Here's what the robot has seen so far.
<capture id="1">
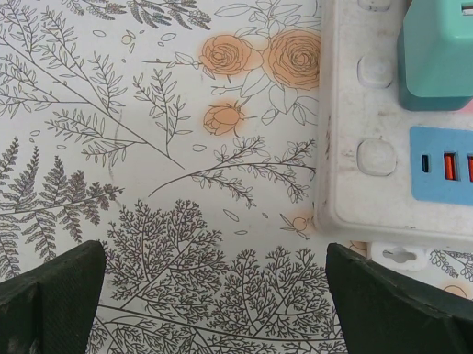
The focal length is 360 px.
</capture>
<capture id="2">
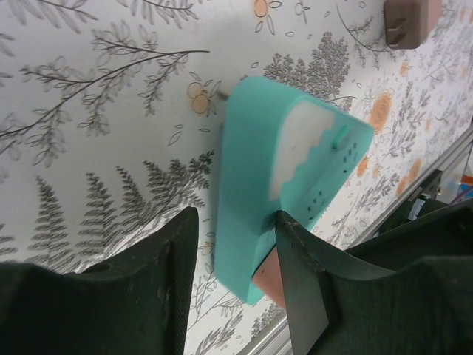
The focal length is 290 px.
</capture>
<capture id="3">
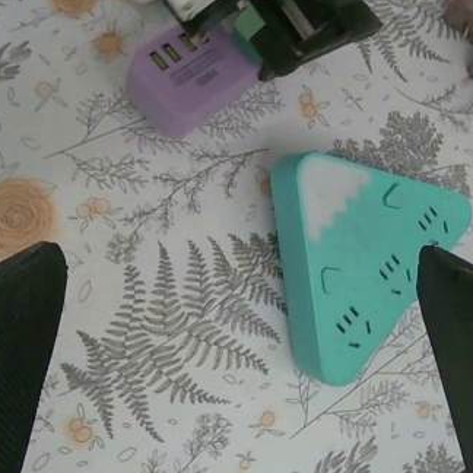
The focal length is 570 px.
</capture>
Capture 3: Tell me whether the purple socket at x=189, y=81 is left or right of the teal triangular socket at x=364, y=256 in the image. Left.
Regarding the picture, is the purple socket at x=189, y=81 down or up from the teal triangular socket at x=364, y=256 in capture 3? Up.
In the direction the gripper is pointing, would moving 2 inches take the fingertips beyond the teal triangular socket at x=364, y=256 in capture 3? No.
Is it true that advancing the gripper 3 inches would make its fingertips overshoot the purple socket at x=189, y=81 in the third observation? No.
